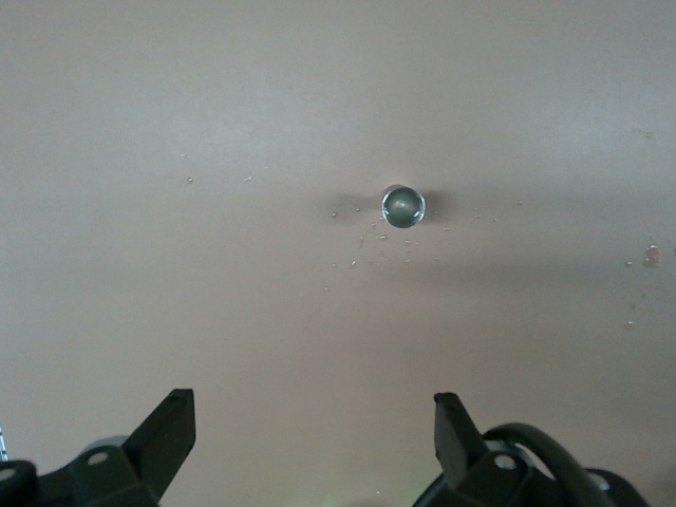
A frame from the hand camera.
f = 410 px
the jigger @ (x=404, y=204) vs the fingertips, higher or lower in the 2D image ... higher
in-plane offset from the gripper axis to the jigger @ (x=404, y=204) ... right: 81 millimetres / up: 97 millimetres
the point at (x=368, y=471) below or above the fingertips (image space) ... below
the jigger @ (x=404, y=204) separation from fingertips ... 338 millimetres
